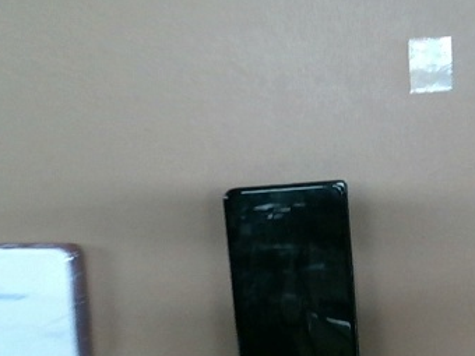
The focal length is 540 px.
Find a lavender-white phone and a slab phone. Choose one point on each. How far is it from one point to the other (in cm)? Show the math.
Lavender-white phone: at (14, 316), depth ~ 31.7 cm
Slab phone: at (292, 313), depth ~ 31.0 cm
Offset in the image plane ~ 16.4 cm
Depth offset = 31.7 - 31.0 = 0.7 cm
Distance = sqrt(offset in the image plane**2 + depth offset**2) = sqrt(16.4**2 + 0.7**2) = 16.4 cm
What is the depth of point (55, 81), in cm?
31.0
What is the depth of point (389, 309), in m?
0.33
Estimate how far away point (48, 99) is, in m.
0.31
